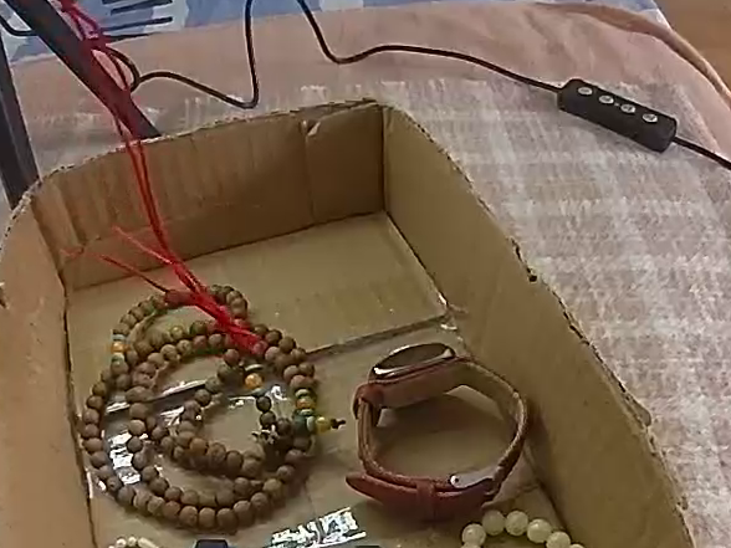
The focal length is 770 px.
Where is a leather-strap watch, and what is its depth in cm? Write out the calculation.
Position in the image: (425, 370)
Opposite edges: (356, 390), (506, 478)
Apparent size = sqrt((506 - 356)^2 + (478 - 390)^2) = 174 px
Real size: about 5.9 cm
Distance from the camera = focal length * real size / apparent size = 770 * 5.9 / 174 = 26.1 cm
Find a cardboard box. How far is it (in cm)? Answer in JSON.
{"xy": [342, 220], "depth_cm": 34.9}
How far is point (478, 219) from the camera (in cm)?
26.1
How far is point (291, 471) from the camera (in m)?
0.262
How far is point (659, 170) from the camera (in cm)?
35.2
